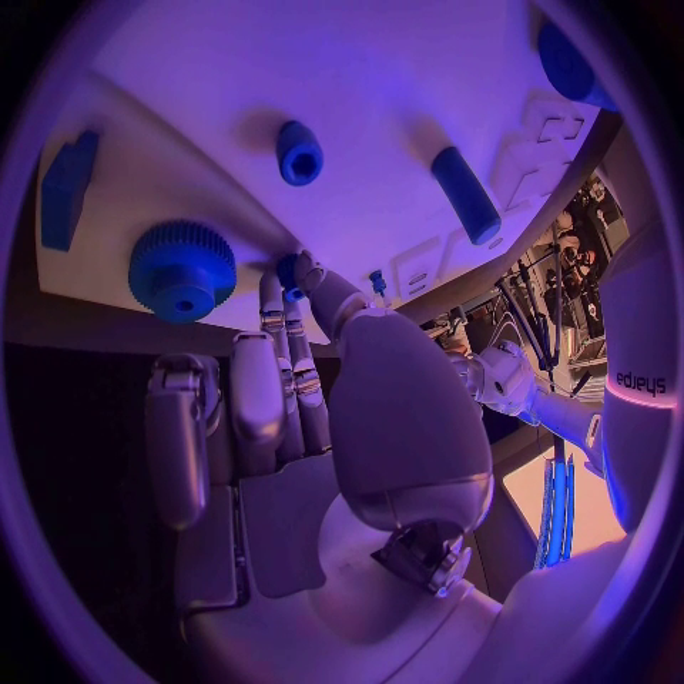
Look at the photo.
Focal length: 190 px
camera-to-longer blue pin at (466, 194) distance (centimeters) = 6.2
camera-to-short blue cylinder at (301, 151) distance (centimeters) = 4.1
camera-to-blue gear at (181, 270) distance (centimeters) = 6.9
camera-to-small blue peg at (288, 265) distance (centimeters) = 11.8
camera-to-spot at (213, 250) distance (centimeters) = 7.6
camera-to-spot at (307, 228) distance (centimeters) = 9.0
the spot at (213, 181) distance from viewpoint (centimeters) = 5.7
